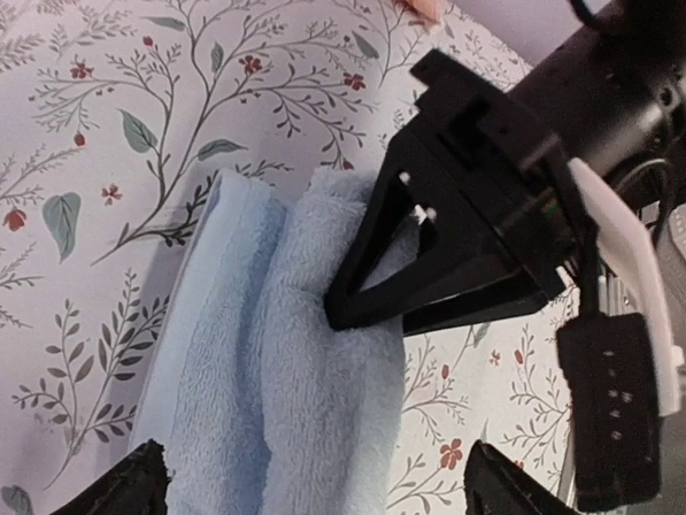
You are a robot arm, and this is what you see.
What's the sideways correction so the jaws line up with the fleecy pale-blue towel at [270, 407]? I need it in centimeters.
left by 1.6 centimeters

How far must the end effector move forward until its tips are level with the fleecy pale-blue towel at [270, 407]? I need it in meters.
0.037 meters

